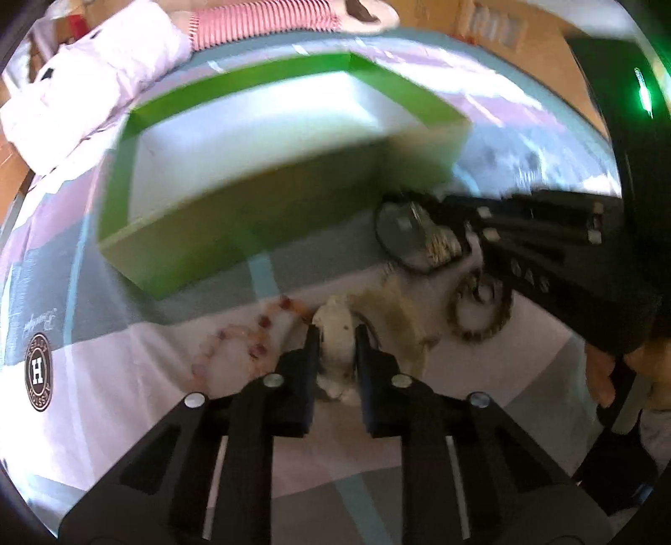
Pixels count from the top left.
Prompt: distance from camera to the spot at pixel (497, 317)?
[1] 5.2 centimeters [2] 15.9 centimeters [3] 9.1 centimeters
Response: [2] 15.9 centimeters

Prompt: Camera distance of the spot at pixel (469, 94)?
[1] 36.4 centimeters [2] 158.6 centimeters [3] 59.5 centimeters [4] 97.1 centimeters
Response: [1] 36.4 centimeters

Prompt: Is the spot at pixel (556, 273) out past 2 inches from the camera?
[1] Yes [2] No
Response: [1] Yes

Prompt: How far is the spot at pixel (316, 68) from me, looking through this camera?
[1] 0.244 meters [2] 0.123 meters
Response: [1] 0.244 meters

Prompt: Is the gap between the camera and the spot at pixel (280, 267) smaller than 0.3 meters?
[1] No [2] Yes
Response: [2] Yes

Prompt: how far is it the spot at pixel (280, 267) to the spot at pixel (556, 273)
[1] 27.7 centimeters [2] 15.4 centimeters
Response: [2] 15.4 centimeters

